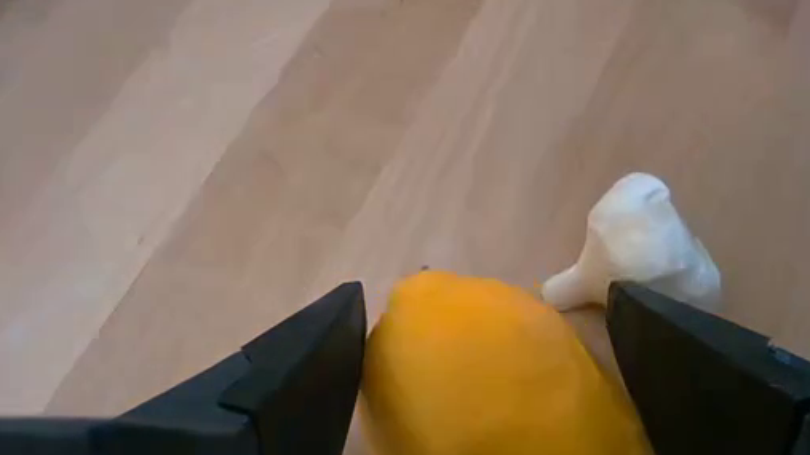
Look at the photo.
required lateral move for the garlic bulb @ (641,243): right
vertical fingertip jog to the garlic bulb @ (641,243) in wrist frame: 1.3cm up
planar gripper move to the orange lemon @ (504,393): 0.2cm right and 0.5cm down
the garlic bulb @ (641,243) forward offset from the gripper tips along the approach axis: 0.7cm
